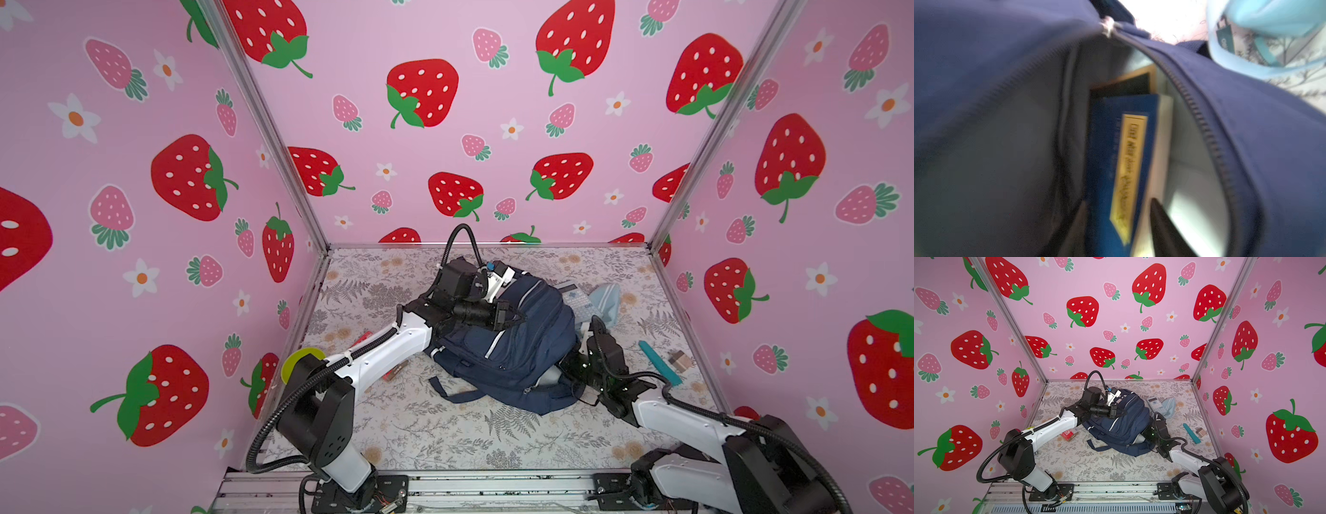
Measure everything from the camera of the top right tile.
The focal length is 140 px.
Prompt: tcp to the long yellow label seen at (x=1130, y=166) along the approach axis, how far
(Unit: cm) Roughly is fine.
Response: 2 cm

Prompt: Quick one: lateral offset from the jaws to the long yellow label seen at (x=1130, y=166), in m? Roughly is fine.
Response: 0.01 m to the right

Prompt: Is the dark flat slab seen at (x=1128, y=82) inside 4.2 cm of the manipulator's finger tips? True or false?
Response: False

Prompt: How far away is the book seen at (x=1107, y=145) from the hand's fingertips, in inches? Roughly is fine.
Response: 2 in

